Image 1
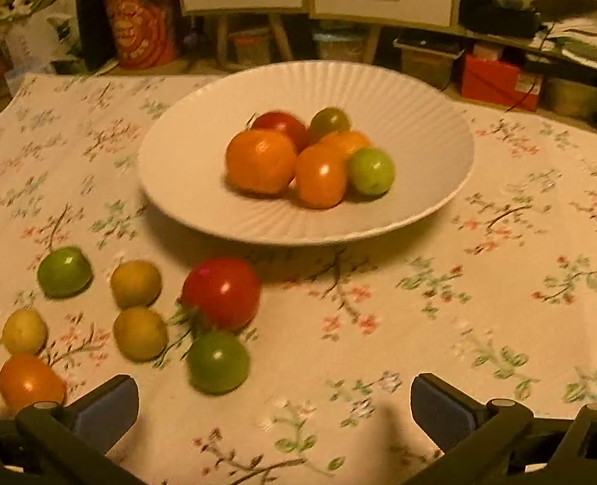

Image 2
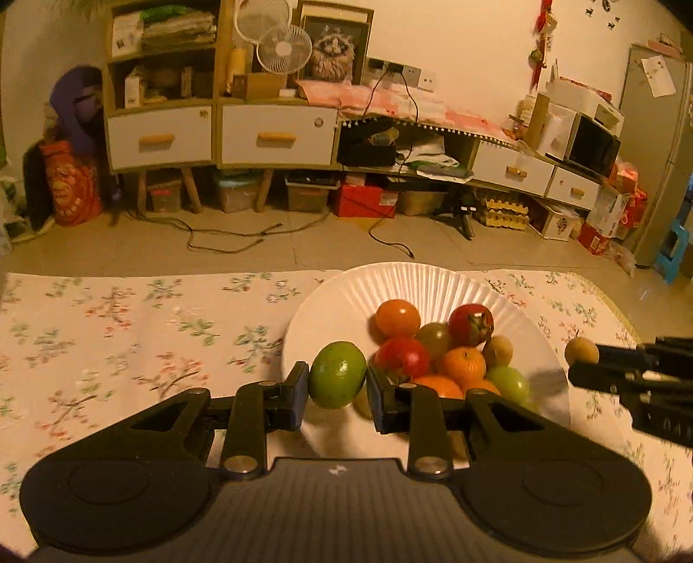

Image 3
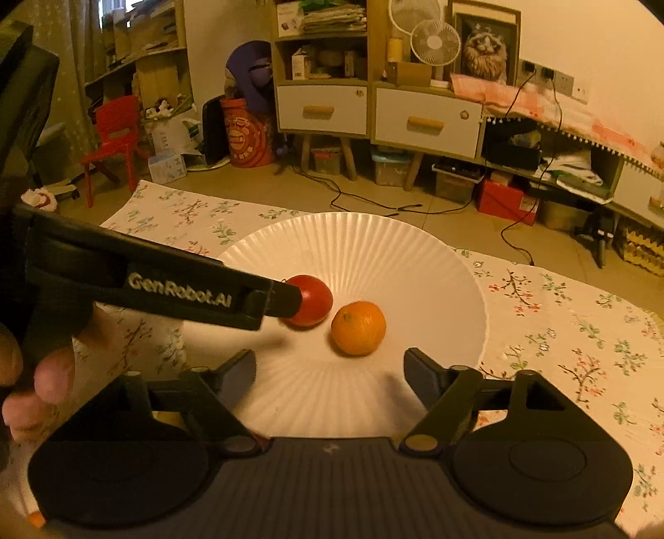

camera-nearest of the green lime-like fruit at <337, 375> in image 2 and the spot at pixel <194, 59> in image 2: green lime-like fruit at <337, 375> in image 2
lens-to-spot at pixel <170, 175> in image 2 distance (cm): 96.2
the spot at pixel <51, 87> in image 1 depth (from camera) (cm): 45.8
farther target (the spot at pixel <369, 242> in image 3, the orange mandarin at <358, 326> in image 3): spot at pixel <369, 242> in image 3
